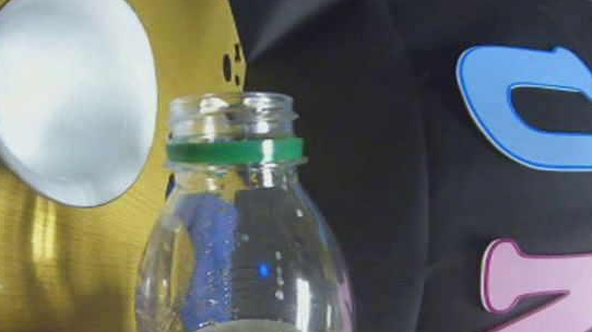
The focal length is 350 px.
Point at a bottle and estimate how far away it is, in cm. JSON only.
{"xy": [246, 315], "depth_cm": 8.2}
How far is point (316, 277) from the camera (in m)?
0.09
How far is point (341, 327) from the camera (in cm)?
9.2
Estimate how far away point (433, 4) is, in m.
0.46
